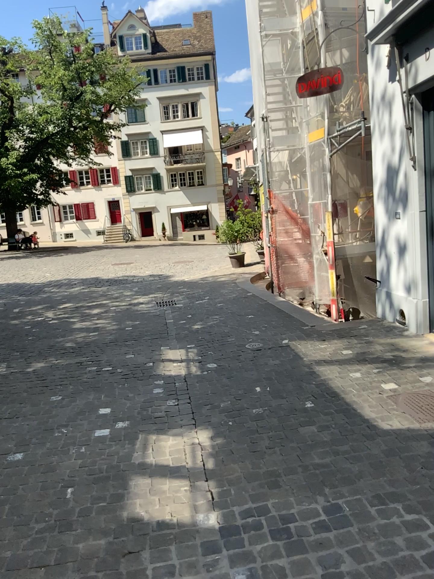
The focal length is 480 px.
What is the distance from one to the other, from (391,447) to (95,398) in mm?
2414

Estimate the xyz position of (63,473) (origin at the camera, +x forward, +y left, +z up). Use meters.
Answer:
(2.91, 0.93, -1.11)

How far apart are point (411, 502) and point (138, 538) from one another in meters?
1.31

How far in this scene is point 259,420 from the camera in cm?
341

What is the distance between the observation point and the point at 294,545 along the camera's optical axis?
83.0 inches

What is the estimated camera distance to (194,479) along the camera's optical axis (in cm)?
273

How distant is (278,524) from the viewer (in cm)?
226

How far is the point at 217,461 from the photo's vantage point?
291cm

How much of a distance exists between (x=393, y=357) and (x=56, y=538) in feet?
10.7

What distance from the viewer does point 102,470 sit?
2902mm

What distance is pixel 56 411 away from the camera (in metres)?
3.86

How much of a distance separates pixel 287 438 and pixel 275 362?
158 centimetres

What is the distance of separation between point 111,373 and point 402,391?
2667 millimetres

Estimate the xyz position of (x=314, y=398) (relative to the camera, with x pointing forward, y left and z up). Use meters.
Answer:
(3.70, -0.74, -0.85)

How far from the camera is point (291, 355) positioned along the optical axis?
4.82 metres

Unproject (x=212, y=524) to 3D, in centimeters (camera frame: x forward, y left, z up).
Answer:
(232, 3, -114)

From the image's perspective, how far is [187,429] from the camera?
133 inches
